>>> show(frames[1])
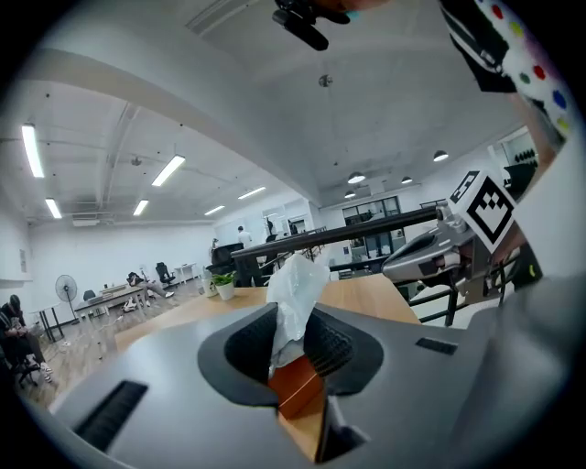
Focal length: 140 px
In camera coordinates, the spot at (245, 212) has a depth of 627 cm.
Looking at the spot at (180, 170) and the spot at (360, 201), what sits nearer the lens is the spot at (180, 170).
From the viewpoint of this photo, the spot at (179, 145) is 234 cm away.
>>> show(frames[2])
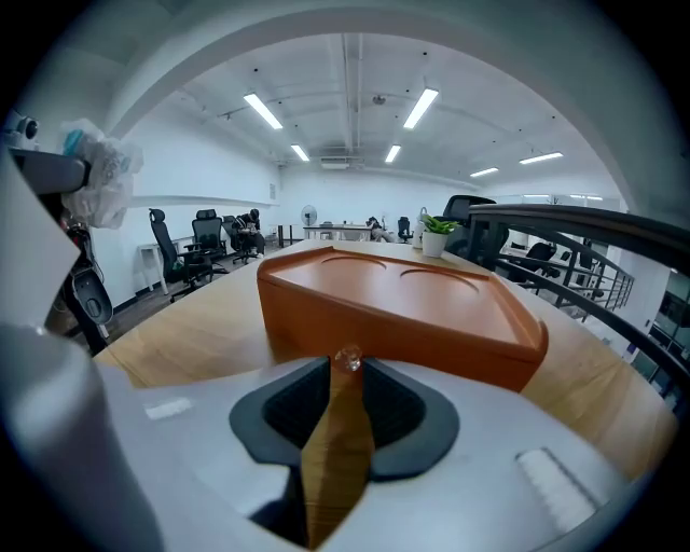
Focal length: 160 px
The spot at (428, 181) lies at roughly 520 cm from the camera.
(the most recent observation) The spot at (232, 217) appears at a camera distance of 321 cm.
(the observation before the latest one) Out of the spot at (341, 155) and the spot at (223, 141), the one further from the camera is the spot at (341, 155).
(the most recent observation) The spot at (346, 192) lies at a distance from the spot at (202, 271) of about 526 cm.
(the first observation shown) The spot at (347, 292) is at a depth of 55 cm.
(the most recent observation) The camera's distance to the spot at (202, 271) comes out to 162 cm.
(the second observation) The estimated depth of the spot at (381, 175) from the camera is 526 cm.
